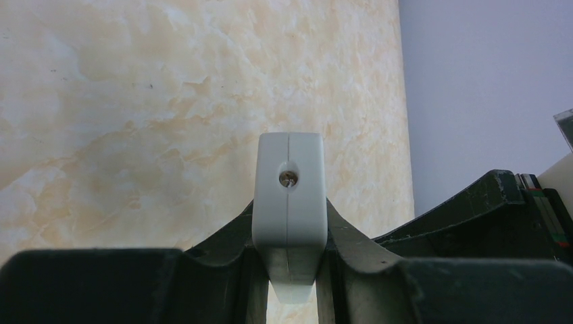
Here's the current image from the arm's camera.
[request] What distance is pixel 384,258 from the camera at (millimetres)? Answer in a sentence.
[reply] It's roughly 70mm from the lens.
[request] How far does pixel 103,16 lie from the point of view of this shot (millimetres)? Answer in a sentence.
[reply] It's 185mm away.
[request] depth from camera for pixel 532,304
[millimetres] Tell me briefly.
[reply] 30mm.
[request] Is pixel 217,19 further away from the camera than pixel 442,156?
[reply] No.
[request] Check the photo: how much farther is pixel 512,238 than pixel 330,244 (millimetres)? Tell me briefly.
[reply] Around 67mm deeper.
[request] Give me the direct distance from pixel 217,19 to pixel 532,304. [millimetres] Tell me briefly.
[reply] approx 286mm
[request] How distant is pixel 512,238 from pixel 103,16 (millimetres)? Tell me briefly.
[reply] 273mm or so.
